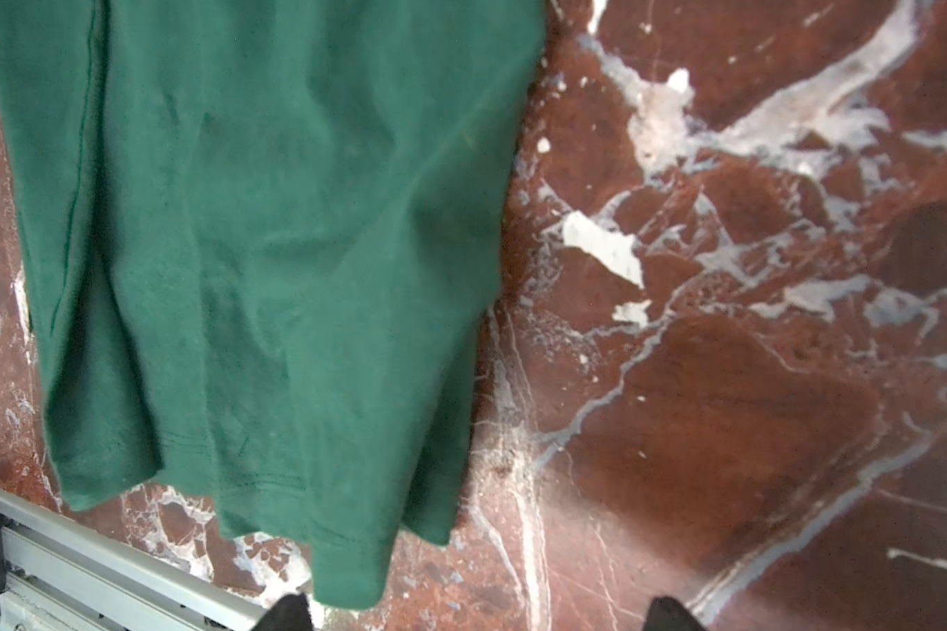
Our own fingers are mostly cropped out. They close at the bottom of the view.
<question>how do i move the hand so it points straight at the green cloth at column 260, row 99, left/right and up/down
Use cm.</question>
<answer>left: 7.4, up: 8.8</answer>
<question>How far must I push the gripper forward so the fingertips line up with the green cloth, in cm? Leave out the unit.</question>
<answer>12.9</answer>
